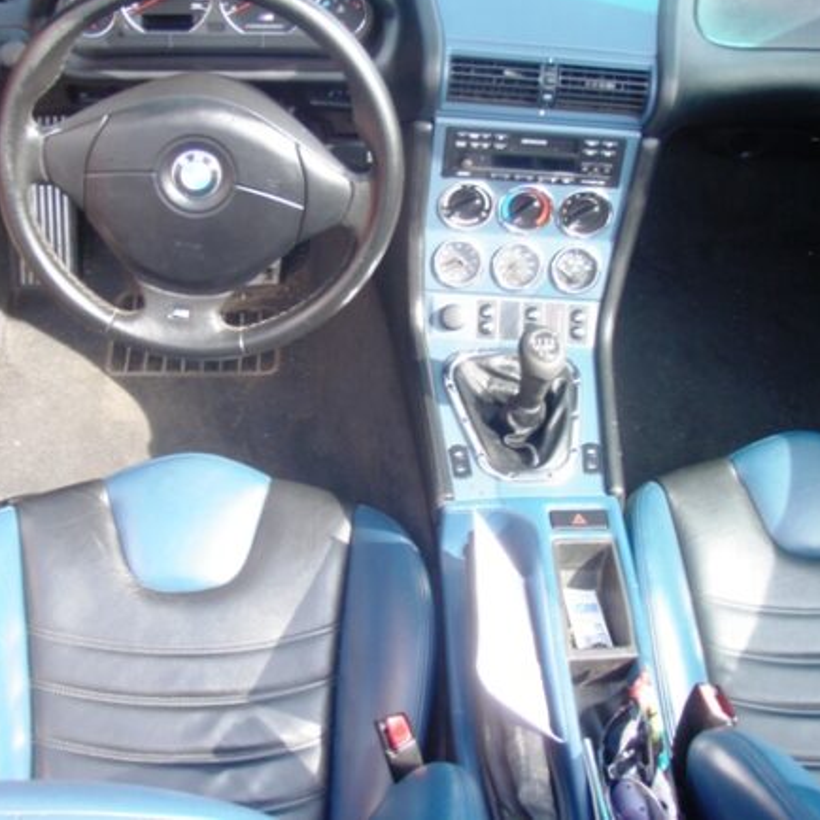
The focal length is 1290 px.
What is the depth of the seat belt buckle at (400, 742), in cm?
118.5
